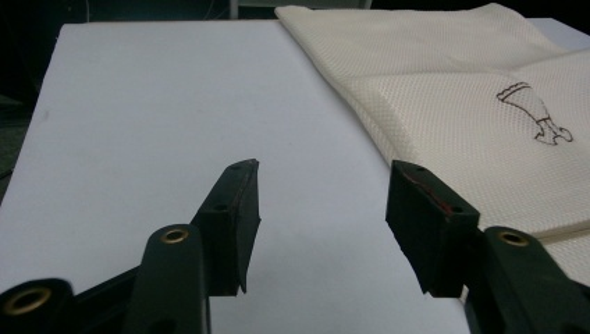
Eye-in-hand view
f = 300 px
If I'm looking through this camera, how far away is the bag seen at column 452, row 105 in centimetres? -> 27.2 cm
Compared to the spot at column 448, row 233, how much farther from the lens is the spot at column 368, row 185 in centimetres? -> 14.7 cm
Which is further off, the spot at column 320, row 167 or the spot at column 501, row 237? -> The spot at column 320, row 167
